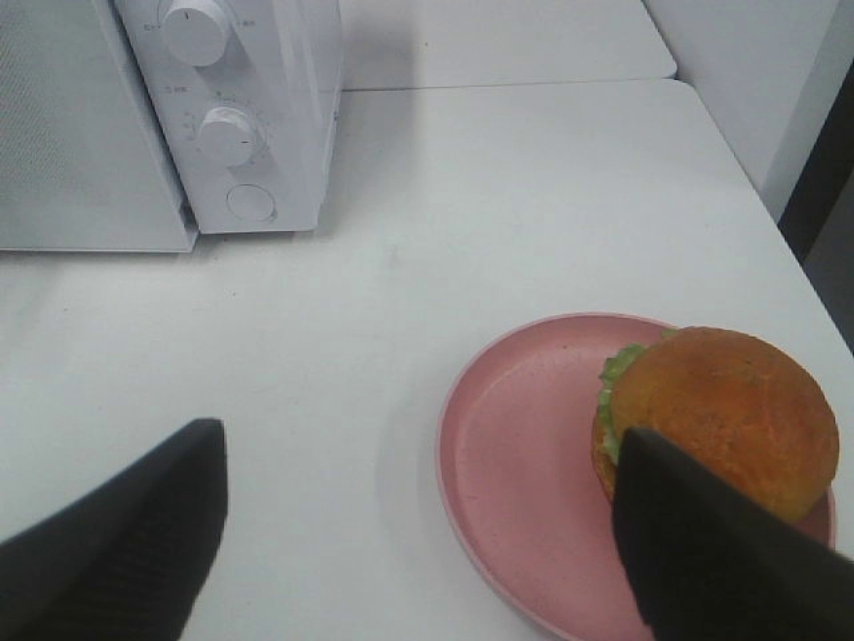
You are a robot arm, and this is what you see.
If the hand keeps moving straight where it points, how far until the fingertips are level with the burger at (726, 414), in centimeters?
15.8 centimeters

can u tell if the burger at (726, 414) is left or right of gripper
right

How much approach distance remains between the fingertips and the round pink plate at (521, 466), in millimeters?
226 millimeters

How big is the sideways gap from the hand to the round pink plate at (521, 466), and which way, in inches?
right 2.3 inches

